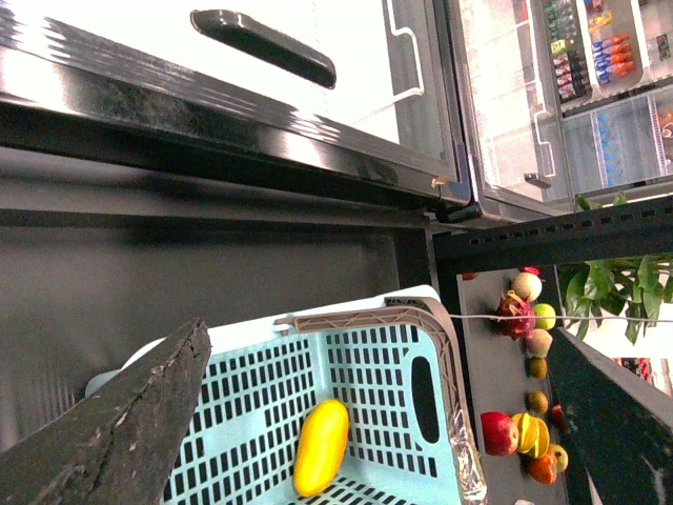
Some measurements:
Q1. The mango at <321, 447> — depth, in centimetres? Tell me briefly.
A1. The camera sees the mango at <321, 447> at a depth of 54.2 centimetres.

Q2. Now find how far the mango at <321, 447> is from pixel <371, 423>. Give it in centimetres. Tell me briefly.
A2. The vector from pixel <371, 423> to the mango at <321, 447> has a length of 7.6 centimetres.

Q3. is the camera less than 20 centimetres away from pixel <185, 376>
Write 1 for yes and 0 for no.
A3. 1

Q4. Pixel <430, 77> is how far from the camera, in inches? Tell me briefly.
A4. From the lens, pixel <430, 77> is about 29.6 inches away.

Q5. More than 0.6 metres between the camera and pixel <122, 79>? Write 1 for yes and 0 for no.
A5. 0

